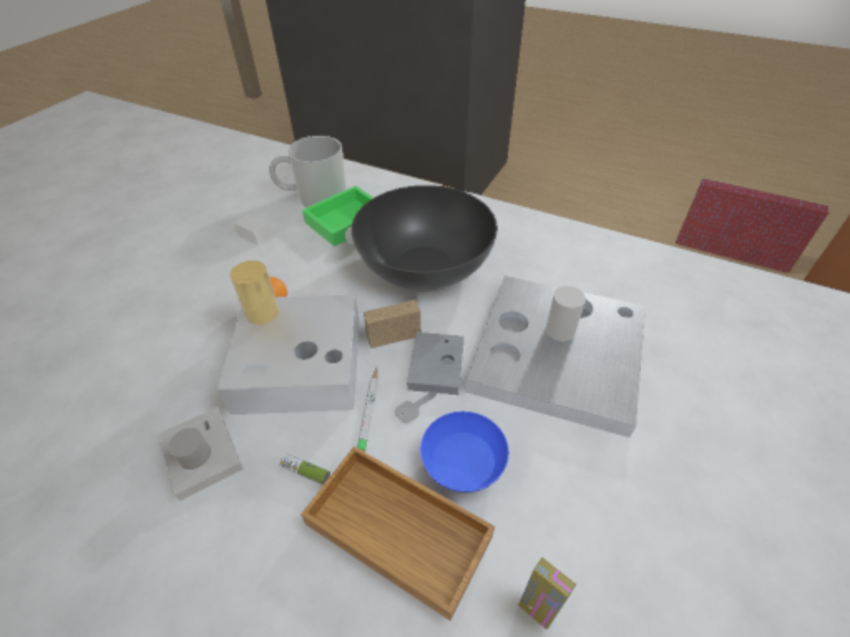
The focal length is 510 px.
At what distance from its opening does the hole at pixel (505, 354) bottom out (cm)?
0.6 centimetres
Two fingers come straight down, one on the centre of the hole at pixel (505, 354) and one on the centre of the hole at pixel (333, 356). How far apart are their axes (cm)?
19.2 centimetres
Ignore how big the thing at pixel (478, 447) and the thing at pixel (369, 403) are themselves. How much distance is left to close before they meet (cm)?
6.1 centimetres
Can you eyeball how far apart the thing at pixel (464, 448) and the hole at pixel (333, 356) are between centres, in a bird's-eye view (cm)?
17.1 centimetres
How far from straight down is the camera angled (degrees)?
44 deg
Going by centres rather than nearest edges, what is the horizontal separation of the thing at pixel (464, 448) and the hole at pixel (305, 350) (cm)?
20.3 centimetres
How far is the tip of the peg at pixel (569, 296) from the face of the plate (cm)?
5.6 centimetres
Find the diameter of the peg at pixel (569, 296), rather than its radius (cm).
3.5 centimetres
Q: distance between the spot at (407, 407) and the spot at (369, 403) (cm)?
4.2 centimetres
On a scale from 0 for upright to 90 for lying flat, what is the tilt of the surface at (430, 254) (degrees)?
89 deg
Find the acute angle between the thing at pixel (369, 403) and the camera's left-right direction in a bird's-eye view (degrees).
85 deg
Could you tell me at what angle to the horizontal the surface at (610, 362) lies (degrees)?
0 deg
